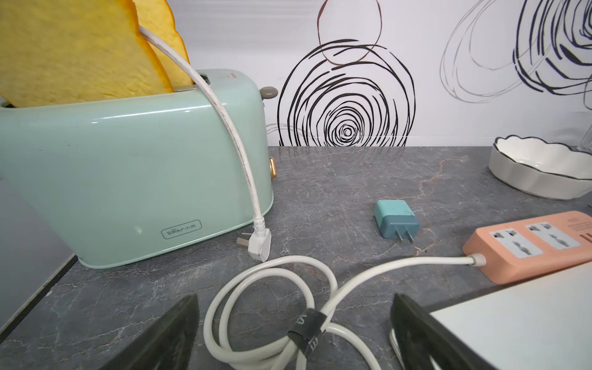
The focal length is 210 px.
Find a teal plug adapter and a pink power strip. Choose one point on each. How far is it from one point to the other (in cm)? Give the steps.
Teal plug adapter: pixel (397, 222), depth ≈ 25.2 cm
Pink power strip: pixel (527, 248), depth ≈ 21.6 cm
Gap in the image plane ≈ 12.0 cm
Depth gap = 25.2 - 21.6 = 3.6 cm
Total distance = √(gap in the image plane² + depth gap²) = √(12.0² + 3.6²) = 12.5 cm
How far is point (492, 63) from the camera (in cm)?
42.0
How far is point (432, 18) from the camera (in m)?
0.38
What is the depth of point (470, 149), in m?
0.45
